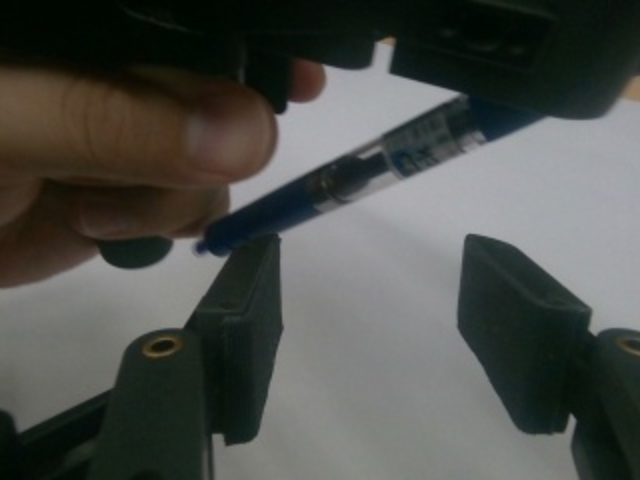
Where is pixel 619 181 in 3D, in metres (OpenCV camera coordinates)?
(0.191, -0.038, 0.274)

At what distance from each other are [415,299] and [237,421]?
0.154 meters

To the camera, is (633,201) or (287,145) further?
(287,145)

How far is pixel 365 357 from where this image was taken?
204 mm

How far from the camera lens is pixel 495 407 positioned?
0.581 feet

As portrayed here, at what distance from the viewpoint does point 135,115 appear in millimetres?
61

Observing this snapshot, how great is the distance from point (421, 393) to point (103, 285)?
0.200 m

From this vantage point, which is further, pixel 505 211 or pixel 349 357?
pixel 505 211

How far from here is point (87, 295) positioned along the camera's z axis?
26.4 cm

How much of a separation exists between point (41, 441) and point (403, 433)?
139mm

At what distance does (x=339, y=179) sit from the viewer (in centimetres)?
10.5

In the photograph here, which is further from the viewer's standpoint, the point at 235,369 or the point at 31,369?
the point at 31,369

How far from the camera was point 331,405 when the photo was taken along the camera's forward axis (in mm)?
188

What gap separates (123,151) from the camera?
2.51 inches

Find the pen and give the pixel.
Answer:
(341, 185)

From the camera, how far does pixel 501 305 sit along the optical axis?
0.098m

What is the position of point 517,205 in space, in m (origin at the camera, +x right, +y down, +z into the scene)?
(0.124, -0.022, 0.271)

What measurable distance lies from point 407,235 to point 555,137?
155mm
